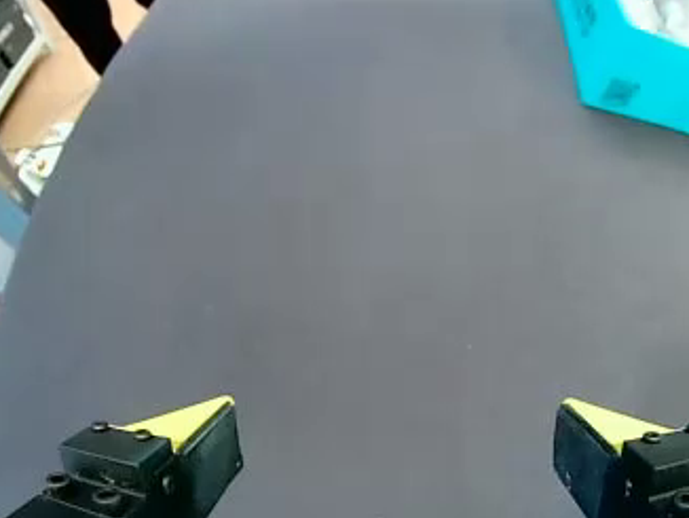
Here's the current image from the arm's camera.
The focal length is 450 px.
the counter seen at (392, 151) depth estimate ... 45 centimetres.
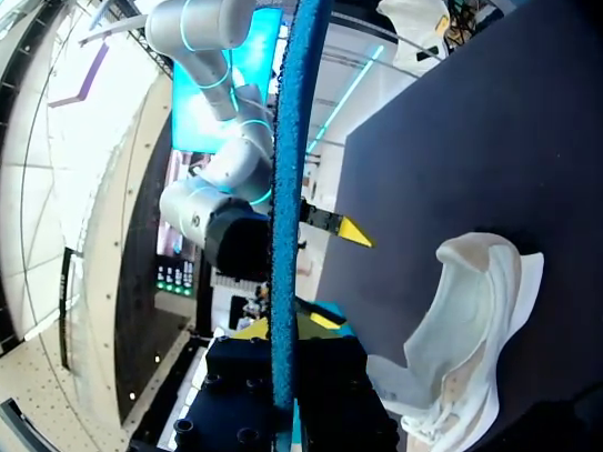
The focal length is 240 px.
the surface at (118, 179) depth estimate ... 425 centimetres.
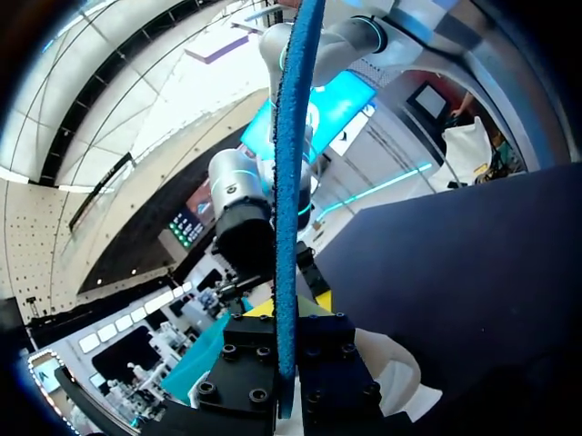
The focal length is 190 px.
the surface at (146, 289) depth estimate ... 538 centimetres.
